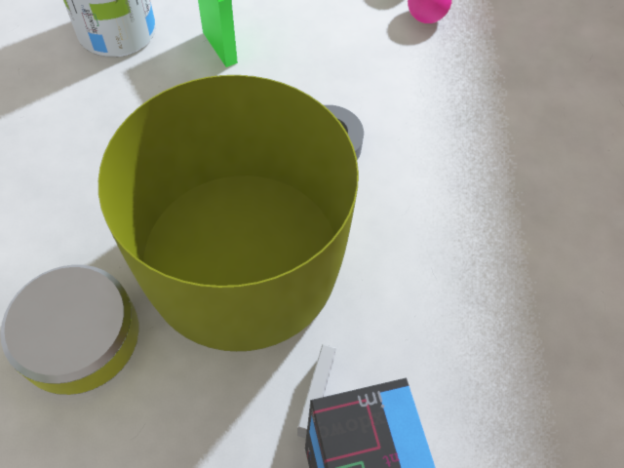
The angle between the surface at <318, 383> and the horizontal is 0 degrees.
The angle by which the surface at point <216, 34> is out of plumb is 0 degrees.
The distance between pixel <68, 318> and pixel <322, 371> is 17 cm.
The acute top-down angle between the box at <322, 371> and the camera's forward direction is 13 degrees.
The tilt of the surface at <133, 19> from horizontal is 90 degrees.
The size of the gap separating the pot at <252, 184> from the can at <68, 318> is 1 cm.
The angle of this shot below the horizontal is 60 degrees.
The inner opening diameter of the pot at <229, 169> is 15 cm.
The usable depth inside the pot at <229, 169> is 11 cm.
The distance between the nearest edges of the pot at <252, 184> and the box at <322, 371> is 2 cm.
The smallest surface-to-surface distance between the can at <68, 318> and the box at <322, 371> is 13 cm.
